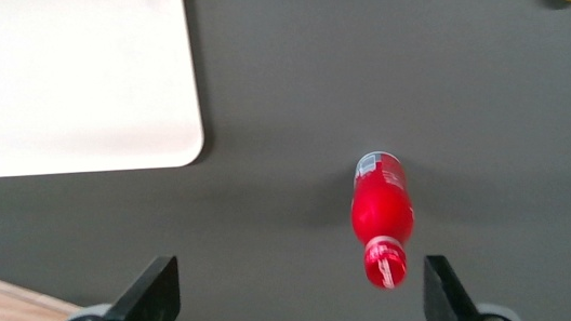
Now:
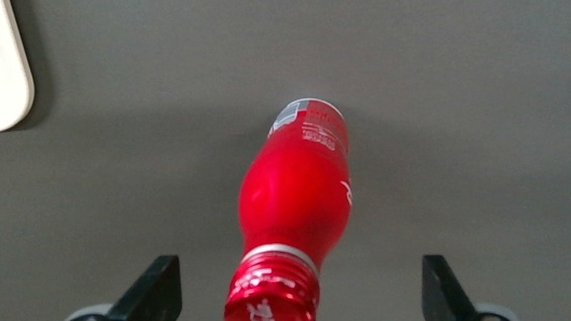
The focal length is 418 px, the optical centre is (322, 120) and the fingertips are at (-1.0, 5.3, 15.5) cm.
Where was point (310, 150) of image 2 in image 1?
[391, 189]
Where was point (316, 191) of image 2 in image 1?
[398, 212]
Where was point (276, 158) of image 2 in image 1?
[370, 194]
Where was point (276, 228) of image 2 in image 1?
[382, 229]
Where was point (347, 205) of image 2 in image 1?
[412, 220]
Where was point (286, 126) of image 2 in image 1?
[371, 173]
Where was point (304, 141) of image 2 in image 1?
[386, 183]
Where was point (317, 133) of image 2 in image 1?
[392, 178]
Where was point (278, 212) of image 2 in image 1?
[380, 223]
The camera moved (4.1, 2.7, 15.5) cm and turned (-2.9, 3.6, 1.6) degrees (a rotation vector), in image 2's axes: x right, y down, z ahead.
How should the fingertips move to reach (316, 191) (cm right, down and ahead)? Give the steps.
Match in image 1: (398, 212)
Lens distortion: small
Corrected for the turn = (398, 212) rotated by (2.9, -3.6, -1.6) degrees = (373, 188)
Disparity in x = 373 - 316 = 57 px
Pixels from centre = 373 - 322 = 51 px
Depth = (focal length * move right - pixels from centre * move ahead) / disparity = (418 * 4.1 - 51 * 15.5) / 57 = (1713.8 - 790.5) / 57 = 923.3 / 57 = 16.2 cm
Right of the camera = (x - centre x) * depth / focal length = (316 - 322) * 16.2 / 418 = -0.2 cm
Down from the camera = (y - centre y) * depth / focal length = (191 - 120) * 16.2 / 418 = 2.8 cm
From the fingertips = (right, down, depth) - fingertips = (-0.2, 2.8, 16.2) - (-1.0, 5.3, 15.5) = (0.8, -2.5, 0.7) cm
Between the fingers? no
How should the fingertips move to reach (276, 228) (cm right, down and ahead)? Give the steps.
Match in image 1: (382, 229)
Lens distortion: small
Corrected for the turn = (382, 229) rotated by (2.9, -3.6, -1.6) degrees = (358, 205)
Disparity in x = 358 - 276 = 82 px
Pixels from centre = 358 - 322 = 36 px
Depth = (focal length * move right - pixels from centre * move ahead) / disparity = (418 * 4.1 - 36 * 15.5) / 82 = (1713.8 - 558) / 82 = 1155.8 / 82 = 14.1 cm
Right of the camera = (x - centre x) * depth / focal length = (276 - 322) * 14.1 / 418 = -1.6 cm
Down from the camera = (y - centre y) * depth / focal length = (228 - 120) * 14.1 / 418 = 3.6 cm
From the fingertips = (right, down, depth) - fingertips = (-1.6, 3.6, 14.1) - (-1.0, 5.3, 15.5) = (-0.6, -1.7, -1.4) cm
Between the fingers? no
